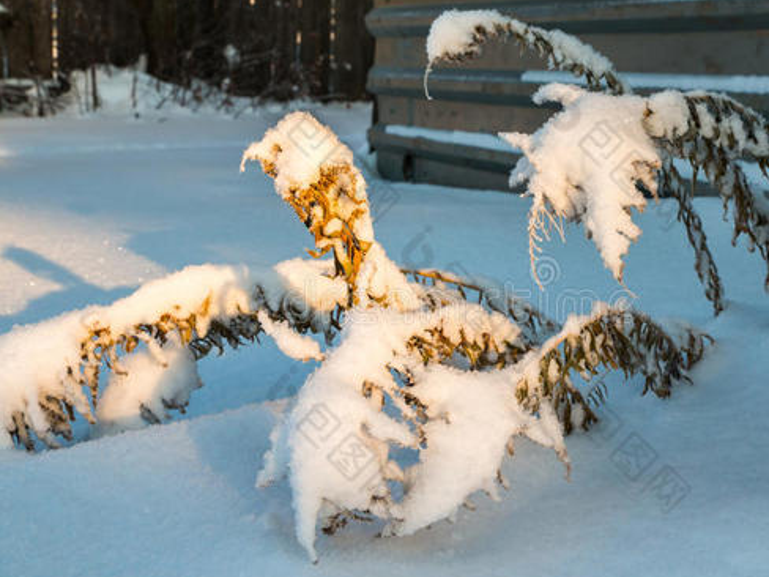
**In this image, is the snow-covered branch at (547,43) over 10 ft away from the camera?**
no

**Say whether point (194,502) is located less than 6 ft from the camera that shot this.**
yes

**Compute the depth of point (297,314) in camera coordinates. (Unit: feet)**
4.9

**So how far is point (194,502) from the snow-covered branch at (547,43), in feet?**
1.9

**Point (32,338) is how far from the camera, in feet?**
4.8

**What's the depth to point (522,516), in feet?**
4.3

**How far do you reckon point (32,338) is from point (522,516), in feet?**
1.8

